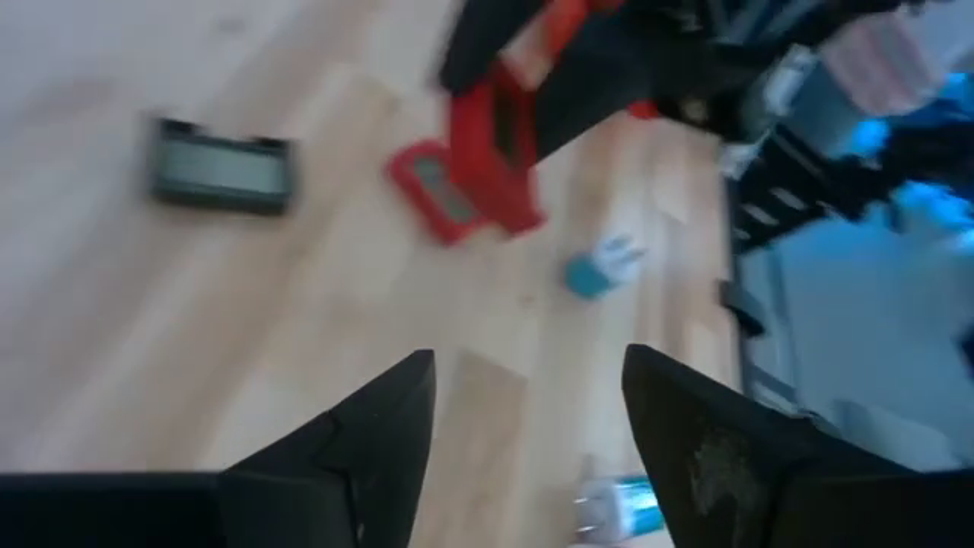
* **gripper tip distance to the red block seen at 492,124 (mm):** 71
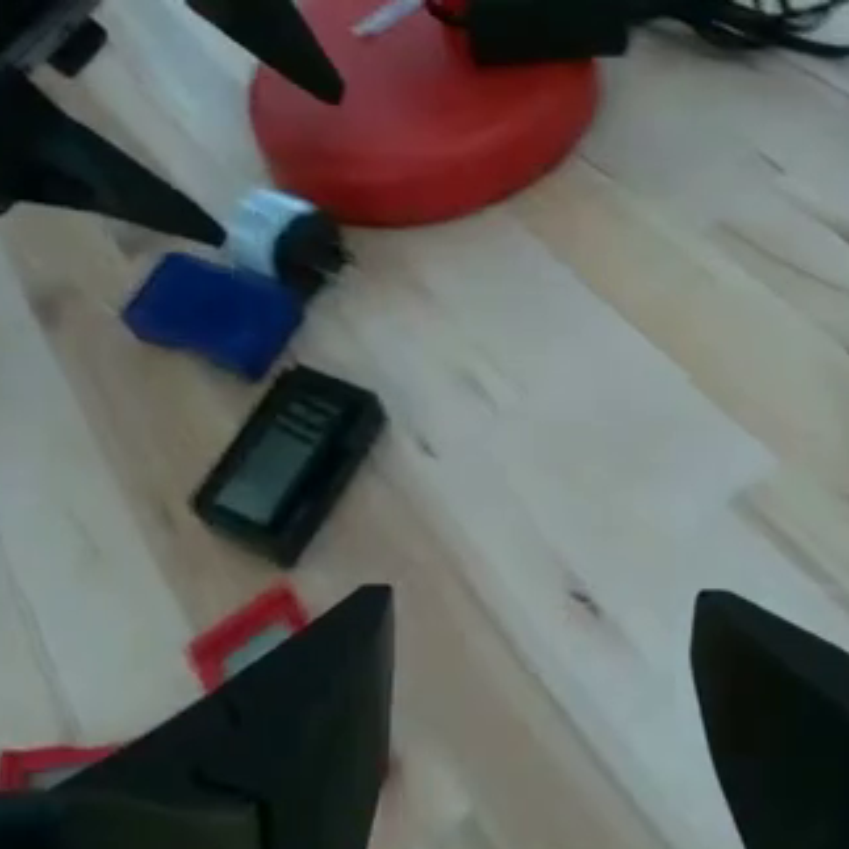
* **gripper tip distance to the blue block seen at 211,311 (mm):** 238
